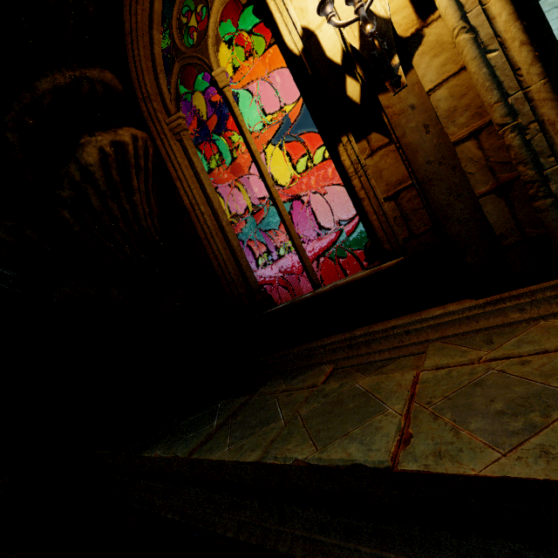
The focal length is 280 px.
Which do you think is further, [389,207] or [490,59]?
[389,207]

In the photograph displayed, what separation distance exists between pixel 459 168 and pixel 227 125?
5.88m

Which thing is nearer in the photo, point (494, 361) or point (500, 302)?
point (494, 361)

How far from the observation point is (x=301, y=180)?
22.5 feet

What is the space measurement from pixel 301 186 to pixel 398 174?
4818mm

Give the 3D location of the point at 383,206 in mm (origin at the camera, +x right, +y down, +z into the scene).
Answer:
(846, -591, 2266)

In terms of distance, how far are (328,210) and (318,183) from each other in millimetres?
952

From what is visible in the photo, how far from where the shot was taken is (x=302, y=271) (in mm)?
6516

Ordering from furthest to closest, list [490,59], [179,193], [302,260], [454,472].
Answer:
[179,193]
[302,260]
[490,59]
[454,472]

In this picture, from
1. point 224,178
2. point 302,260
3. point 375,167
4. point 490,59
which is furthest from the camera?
point 224,178

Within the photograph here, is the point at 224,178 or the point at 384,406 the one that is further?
the point at 224,178

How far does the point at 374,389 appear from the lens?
70.1 inches

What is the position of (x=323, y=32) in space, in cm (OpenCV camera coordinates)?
(36, -195, 221)

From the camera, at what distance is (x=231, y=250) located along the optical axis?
3590mm

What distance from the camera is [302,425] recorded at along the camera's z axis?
1754mm

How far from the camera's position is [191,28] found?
603cm

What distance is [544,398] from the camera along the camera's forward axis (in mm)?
1156

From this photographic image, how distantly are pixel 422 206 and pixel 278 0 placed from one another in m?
2.14

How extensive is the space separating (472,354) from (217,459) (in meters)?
1.76

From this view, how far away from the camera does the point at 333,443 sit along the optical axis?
1444 millimetres

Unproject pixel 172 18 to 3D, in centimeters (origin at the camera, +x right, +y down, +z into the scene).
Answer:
(-126, -307, 329)

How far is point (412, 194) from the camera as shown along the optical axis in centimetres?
214

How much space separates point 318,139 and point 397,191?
975 centimetres
